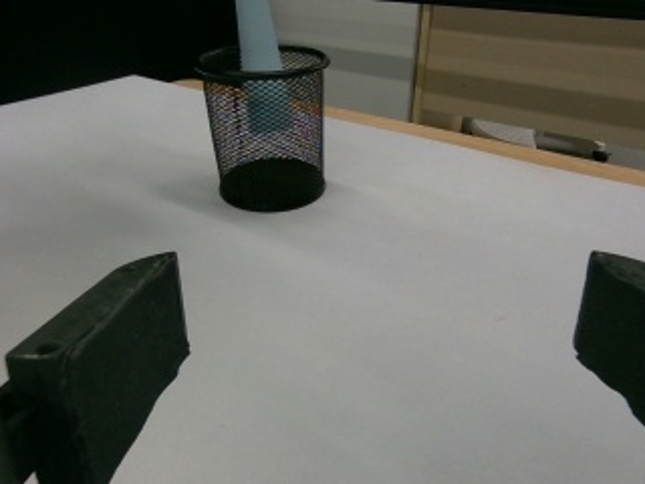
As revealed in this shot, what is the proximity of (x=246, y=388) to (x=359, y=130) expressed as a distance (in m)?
0.335

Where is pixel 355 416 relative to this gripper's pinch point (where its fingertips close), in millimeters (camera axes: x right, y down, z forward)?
(0, 64, 66)

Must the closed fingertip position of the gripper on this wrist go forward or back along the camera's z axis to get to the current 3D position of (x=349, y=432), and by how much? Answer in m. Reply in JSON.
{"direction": "forward", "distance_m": 0.060}

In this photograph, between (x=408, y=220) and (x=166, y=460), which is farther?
(x=408, y=220)

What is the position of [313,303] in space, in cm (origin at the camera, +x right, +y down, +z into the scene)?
(-0.5, 3.3, 23.5)

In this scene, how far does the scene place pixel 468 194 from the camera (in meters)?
0.339

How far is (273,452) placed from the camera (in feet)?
0.542

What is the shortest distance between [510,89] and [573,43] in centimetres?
20.7

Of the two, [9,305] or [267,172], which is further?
[267,172]

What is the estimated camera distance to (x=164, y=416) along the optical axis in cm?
17.9

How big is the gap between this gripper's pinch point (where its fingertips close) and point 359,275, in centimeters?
14.4

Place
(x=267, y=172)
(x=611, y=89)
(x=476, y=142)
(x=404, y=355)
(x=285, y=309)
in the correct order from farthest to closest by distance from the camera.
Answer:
(x=611, y=89) > (x=476, y=142) > (x=267, y=172) > (x=285, y=309) > (x=404, y=355)

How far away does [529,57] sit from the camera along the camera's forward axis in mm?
1257

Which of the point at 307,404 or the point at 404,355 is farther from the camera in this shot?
the point at 404,355

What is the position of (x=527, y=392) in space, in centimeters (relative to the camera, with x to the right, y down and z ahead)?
(8.9, 6.5, 18.5)

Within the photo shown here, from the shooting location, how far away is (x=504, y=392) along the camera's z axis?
0.186 meters

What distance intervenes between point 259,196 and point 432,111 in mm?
1380

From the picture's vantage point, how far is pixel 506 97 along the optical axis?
1351mm

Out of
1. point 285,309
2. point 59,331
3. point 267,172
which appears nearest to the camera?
point 59,331

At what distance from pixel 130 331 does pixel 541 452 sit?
0.159 meters

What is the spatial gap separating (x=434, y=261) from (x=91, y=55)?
1.100 metres

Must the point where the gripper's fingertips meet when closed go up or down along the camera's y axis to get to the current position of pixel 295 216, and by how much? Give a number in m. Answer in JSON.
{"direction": "up", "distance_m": 0.024}

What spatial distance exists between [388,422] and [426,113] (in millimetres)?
1518

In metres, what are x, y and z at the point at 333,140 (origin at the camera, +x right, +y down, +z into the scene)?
(0.012, -0.101, 0.437)

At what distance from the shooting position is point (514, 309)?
229mm

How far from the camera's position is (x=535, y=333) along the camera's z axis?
21.4 centimetres

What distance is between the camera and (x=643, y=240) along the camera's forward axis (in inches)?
11.10
